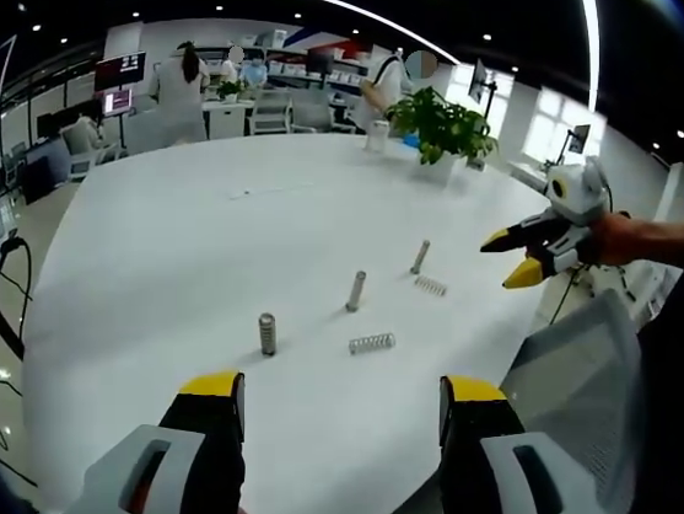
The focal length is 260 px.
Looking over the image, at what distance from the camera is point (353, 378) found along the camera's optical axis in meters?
0.250

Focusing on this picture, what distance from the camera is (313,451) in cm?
18.1

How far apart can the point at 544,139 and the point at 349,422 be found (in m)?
5.839

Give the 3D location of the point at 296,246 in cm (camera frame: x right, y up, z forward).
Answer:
(-7.4, 1.7, 41.7)

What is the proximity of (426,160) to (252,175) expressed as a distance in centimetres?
56.2

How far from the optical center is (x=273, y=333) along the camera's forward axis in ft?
0.774

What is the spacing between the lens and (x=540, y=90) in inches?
130.25

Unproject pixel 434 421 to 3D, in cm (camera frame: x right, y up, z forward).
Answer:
(9.4, -16.8, 21.7)

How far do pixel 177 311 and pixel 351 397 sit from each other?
0.746ft

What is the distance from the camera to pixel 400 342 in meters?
0.298

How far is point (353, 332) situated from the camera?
30.0 centimetres

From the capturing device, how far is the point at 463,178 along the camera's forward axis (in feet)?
3.404

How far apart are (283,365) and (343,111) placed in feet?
18.220

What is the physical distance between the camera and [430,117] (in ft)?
2.392

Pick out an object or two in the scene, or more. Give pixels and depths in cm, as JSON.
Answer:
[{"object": "sprung pin", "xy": [268, 333], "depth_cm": 23.2}]

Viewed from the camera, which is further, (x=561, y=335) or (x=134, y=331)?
(x=561, y=335)

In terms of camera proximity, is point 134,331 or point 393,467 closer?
point 393,467

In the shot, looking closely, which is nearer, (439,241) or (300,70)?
(439,241)
